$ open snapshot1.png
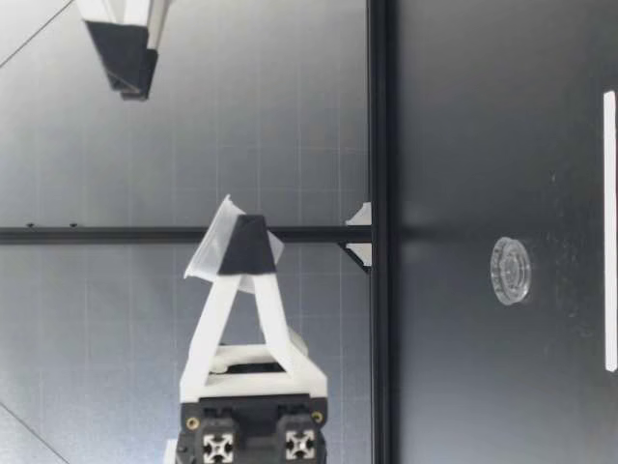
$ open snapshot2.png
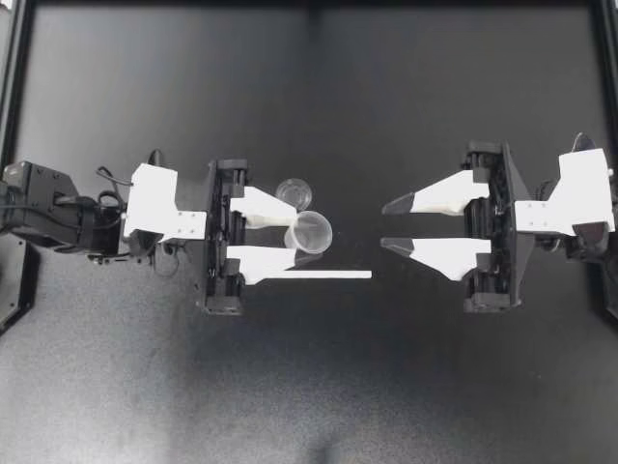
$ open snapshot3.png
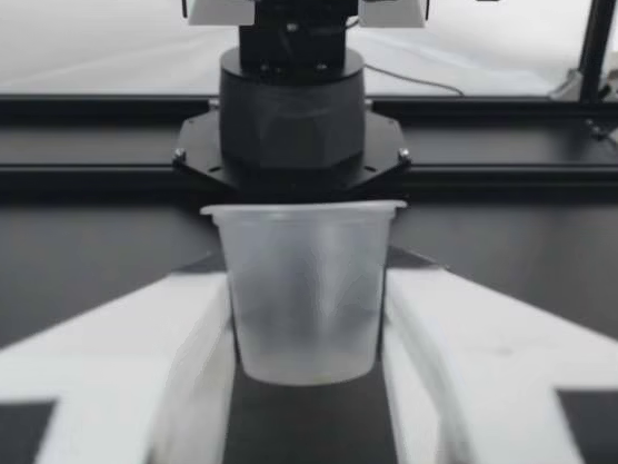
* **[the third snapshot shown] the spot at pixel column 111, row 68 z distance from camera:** 829 mm
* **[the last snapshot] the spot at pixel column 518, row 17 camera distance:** 779 mm
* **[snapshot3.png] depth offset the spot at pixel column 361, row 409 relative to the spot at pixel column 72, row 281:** -93 mm
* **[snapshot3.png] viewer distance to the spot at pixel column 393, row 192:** 576 mm
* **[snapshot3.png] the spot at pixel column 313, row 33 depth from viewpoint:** 495 mm
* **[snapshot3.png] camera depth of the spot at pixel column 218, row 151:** 578 mm
